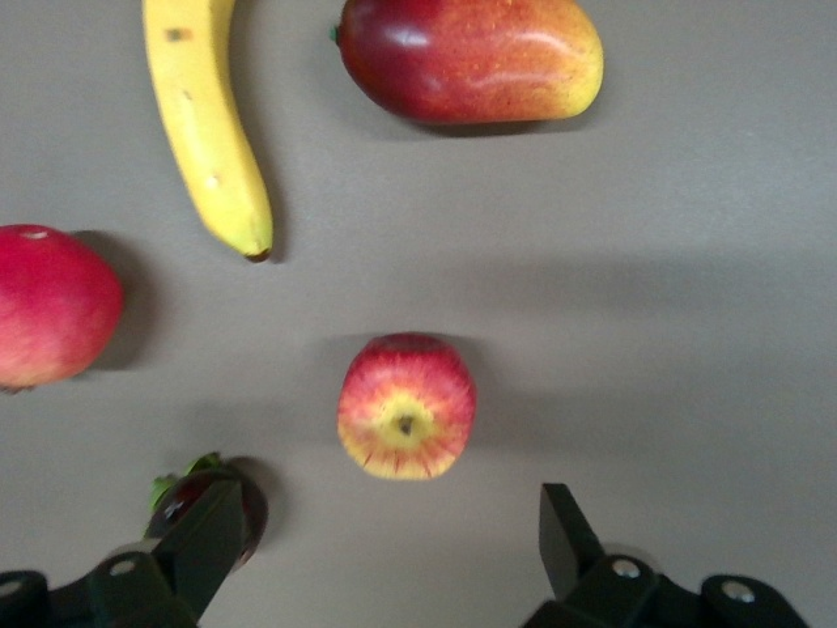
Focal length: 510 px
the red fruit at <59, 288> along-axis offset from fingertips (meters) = 0.08
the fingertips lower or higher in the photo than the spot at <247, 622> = higher
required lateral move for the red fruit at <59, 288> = left
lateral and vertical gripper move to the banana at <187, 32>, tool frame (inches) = 4 to the left / 7 up
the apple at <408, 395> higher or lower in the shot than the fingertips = higher
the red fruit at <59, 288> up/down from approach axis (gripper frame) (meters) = 0.07 up
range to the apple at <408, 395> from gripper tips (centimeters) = 7
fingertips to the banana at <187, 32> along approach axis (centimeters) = 8
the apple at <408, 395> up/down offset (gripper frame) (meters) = 0.02 up
